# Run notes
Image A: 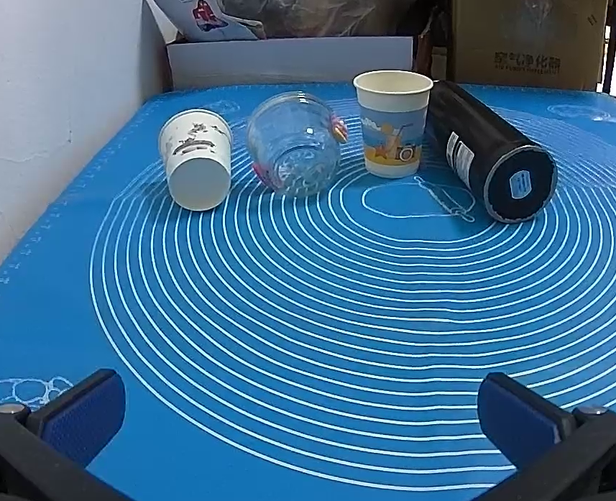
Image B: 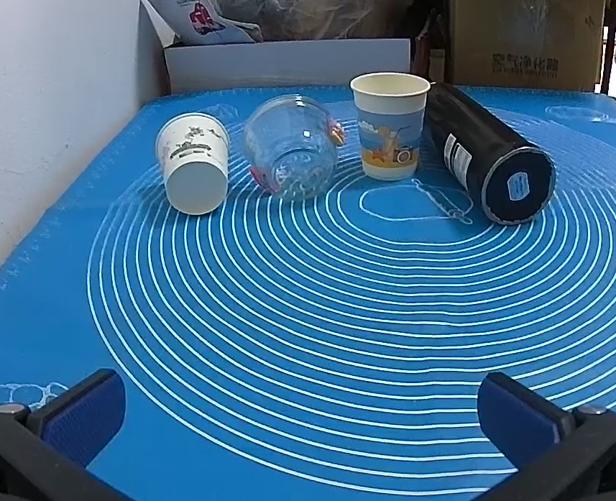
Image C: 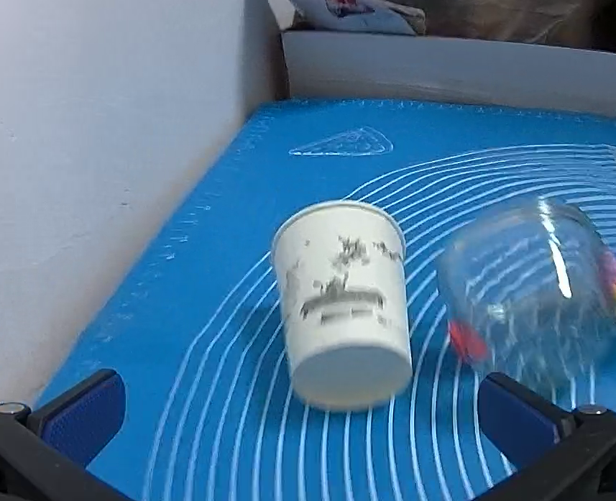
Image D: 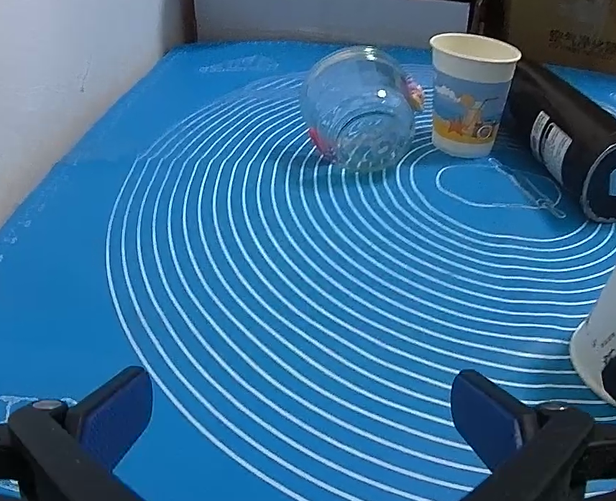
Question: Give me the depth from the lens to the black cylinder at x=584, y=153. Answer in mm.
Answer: 312 millimetres

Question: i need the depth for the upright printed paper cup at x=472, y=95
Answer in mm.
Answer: 365 millimetres

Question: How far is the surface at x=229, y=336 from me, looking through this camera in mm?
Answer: 253 millimetres

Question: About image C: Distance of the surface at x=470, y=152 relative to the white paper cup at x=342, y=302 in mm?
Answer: 253 millimetres

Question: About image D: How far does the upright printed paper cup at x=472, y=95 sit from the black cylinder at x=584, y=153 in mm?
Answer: 93 millimetres

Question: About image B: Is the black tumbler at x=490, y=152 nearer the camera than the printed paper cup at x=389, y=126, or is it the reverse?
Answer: the black tumbler

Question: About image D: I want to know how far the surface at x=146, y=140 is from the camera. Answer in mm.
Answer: 422 millimetres

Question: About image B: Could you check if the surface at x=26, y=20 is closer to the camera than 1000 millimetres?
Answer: yes

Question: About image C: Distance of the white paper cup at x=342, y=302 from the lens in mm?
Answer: 217 millimetres

